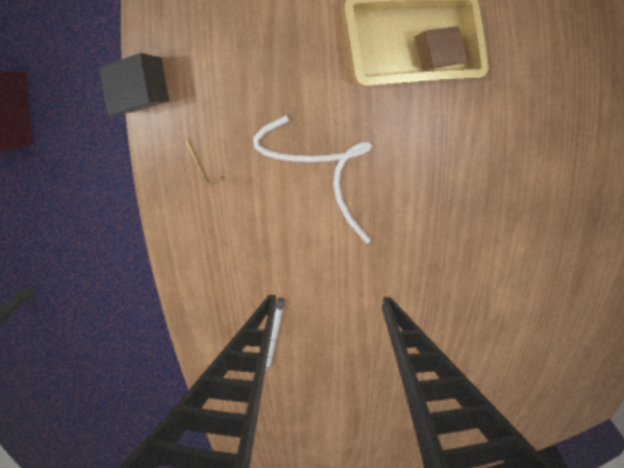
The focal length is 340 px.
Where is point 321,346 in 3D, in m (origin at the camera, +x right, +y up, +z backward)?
(0.014, -0.154, -0.450)

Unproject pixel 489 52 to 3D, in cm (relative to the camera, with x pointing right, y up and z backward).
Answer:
(20.1, 19.6, -30.5)

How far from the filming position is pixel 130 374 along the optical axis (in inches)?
68.98

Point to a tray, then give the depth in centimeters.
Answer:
(397, 33), 29.8 centimeters

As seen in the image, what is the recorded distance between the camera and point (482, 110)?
0.331 m

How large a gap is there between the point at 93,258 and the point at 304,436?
1.420 metres

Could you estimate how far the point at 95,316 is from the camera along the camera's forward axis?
1.588 metres

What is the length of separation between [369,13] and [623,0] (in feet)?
1.354

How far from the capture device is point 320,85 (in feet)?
1.060

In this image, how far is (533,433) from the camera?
0.588 m

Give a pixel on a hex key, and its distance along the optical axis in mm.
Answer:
(199, 167), 352 mm

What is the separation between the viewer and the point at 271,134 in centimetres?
34.3

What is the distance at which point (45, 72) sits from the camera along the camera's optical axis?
1.092 m

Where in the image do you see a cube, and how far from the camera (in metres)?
[440, 48], 0.271 metres

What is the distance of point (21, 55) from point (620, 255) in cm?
221.4

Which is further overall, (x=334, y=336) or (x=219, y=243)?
(x=334, y=336)

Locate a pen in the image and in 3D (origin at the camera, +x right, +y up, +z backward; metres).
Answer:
[276, 329], at (-0.045, -0.123, -0.427)

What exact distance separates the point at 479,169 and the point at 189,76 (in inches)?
13.46

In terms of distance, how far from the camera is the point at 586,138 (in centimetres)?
33.9
